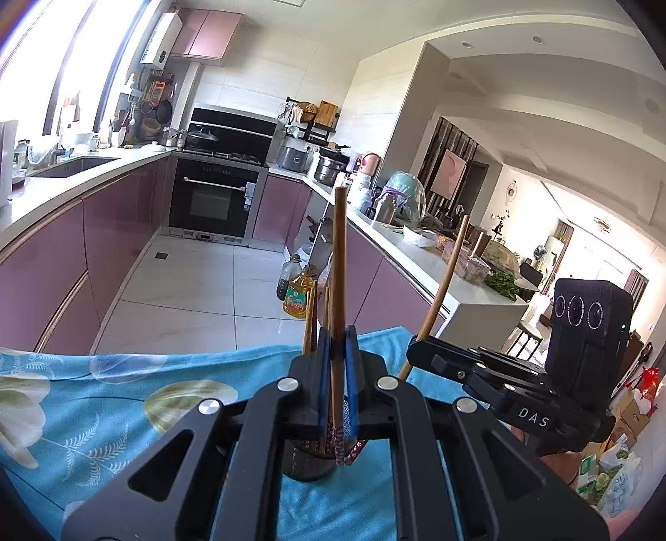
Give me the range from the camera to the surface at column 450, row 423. Roughly 6.4 centimeters.
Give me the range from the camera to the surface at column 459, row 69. Roughly 180.6 centimeters.
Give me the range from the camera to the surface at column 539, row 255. Roughly 429.8 centimeters.
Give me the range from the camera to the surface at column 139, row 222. Roughly 140.0 centimeters.
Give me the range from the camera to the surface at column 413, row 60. Roughly 140.6 centimeters.
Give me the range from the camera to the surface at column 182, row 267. Roughly 172.5 centimeters.
